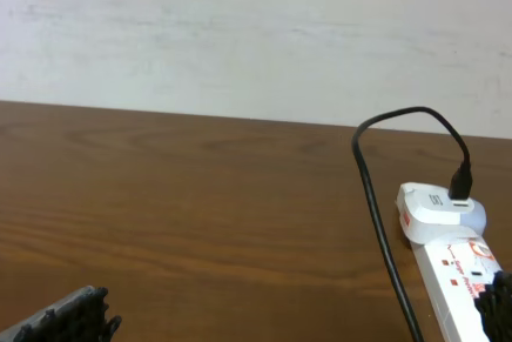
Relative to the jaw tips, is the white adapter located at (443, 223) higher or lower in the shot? higher
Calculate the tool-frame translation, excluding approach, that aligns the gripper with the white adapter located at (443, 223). 13.6cm to the right, 10.2cm down
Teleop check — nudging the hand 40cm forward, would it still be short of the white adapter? no
